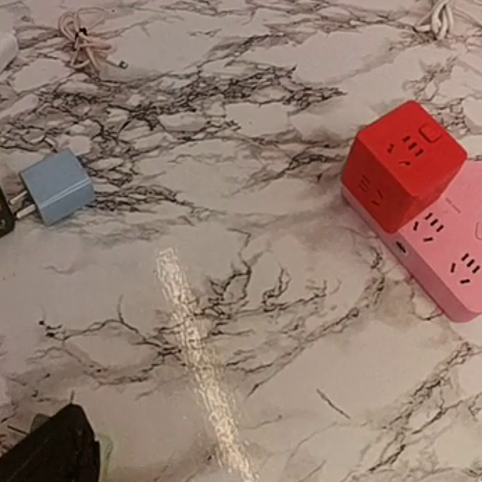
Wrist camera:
> If the robot grabbed at the view's centre and missed the pink socket block at <446, 245>, on which side of the pink socket block at <446, 245> did that attempt land, right or left?
left
> Suppose the red cube socket gets bumped rightward in the photo. Does that move it toward the centre?
no
> For a loop over y counting up from 0 in top-left-origin pixel coordinates, which is reached first, the red cube socket or the pink socket block at <446, 245>?
the red cube socket
